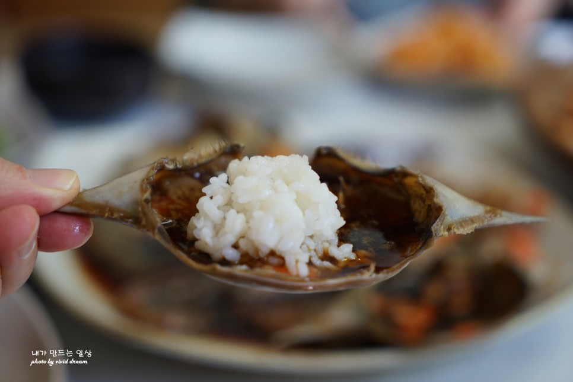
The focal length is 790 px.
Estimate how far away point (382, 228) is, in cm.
28.1
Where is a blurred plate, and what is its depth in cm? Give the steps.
Pixel: (246, 51)
Endpoints: (159, 42), (338, 63)
Size in pixels = sqrt((338 - 159)**2 + (63 - 42)**2) = 180 px
Actual size ~ 15.8 cm
Distance = focal length * actual size / size in pixels = 790 * 15.8 / 180 = 69.3 cm
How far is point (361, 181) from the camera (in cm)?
29.0
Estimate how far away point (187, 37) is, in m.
0.69
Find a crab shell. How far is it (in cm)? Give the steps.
Pixel: (362, 205)
Endpoints: (140, 211), (537, 220)
Size in pixels = sqrt((537 - 140)**2 + (220 - 211)**2) = 397 px
Actual size ~ 13.8 cm
Distance = focal length * actual size / size in pixels = 790 * 13.8 / 397 = 27.5 cm
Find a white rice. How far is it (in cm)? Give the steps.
Pixel: (270, 214)
Endpoints: (197, 204), (343, 223)
Size in pixels = sqrt((343 - 197)**2 + (223 - 204)**2) = 147 px
Actual size ~ 4.9 cm
Distance = focal length * actual size / size in pixels = 790 * 4.9 / 147 = 26.3 cm
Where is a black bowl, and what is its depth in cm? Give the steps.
Pixel: (86, 73)
Endpoints: (23, 69), (150, 78)
Size in pixels = sqrt((150 - 23)**2 + (78 - 69)**2) = 127 px
Actual size ~ 9.2 cm
Distance = focal length * actual size / size in pixels = 790 * 9.2 / 127 = 57.2 cm
